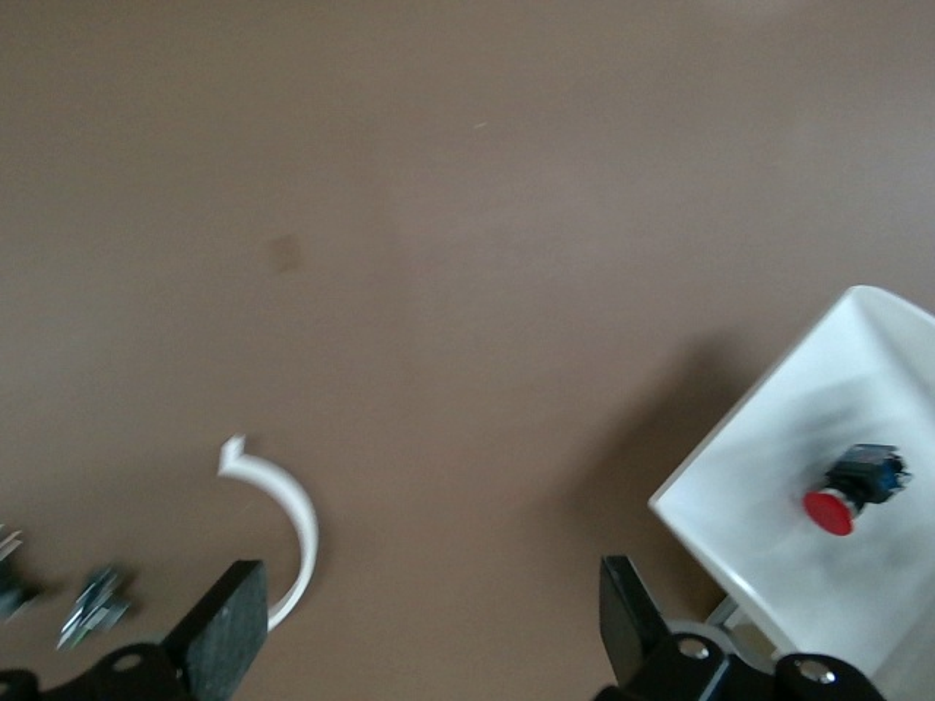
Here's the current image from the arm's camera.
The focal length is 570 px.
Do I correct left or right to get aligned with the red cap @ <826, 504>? Right for the red cap @ <826, 504>.
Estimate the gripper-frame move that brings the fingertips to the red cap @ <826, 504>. Move 28.8 centimeters right, 7.8 centimeters down and 27.1 centimeters forward.
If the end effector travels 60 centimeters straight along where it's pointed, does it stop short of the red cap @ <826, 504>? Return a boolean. false
